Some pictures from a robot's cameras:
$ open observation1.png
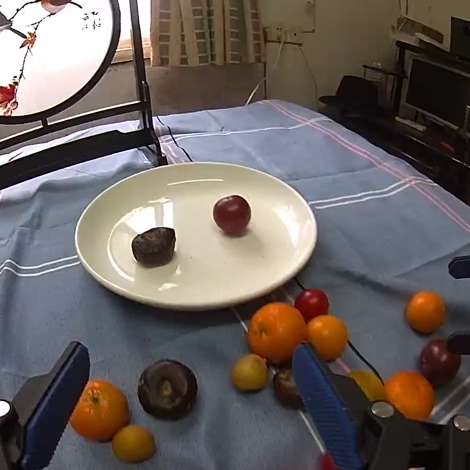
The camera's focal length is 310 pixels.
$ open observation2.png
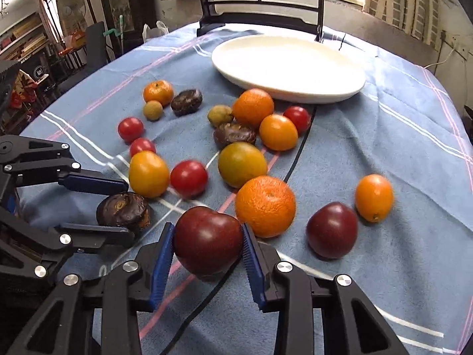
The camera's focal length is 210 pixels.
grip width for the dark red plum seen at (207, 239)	0.039 m.
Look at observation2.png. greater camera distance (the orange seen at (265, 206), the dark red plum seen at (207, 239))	The orange.
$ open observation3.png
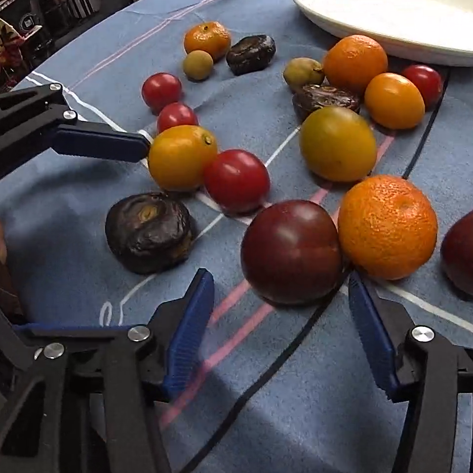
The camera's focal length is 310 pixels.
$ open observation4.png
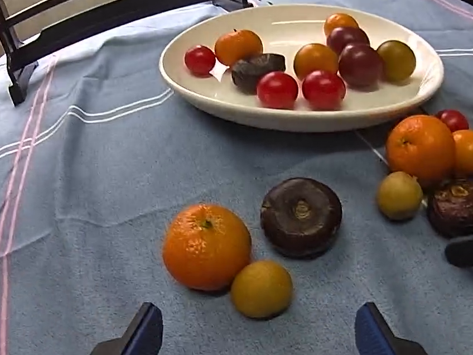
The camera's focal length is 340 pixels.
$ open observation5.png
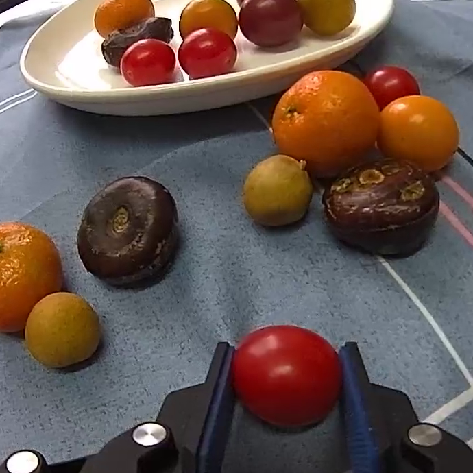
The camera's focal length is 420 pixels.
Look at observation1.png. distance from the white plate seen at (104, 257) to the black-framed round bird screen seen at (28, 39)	0.361 m.
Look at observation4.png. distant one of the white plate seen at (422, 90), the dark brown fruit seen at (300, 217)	The white plate.
